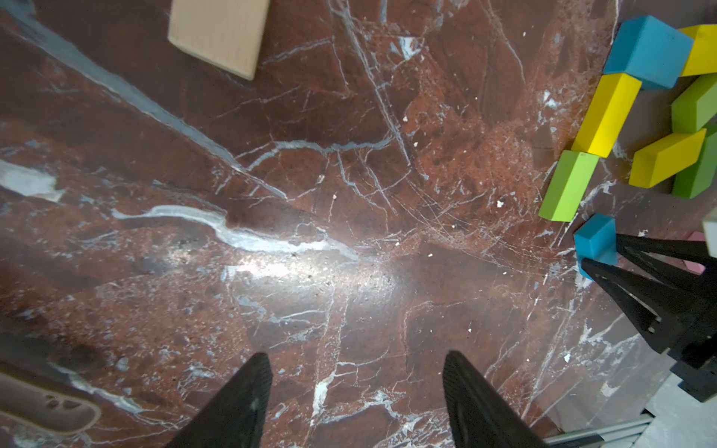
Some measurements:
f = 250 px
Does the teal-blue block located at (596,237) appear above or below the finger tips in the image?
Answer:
In the image, the teal-blue block located at (596,237) is above the finger tips.
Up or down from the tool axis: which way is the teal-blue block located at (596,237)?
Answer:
In the gripper frame, pointing straight at the teal-blue block located at (596,237) requires the gripper to move down.
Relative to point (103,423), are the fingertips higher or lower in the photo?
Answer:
The fingertips are higher in the photo.
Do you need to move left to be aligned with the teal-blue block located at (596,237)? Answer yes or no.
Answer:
No.
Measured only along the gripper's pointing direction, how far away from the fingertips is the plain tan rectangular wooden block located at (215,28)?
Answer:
Still 5.1 centimeters.
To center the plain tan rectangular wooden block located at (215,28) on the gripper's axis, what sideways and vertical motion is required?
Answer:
Jog 5.3 centimeters to the left and 10.6 centimeters up.
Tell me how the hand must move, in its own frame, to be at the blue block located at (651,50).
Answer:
It needs 19.6 centimeters to the right, 10.9 centimeters up and 13.6 centimeters forward.
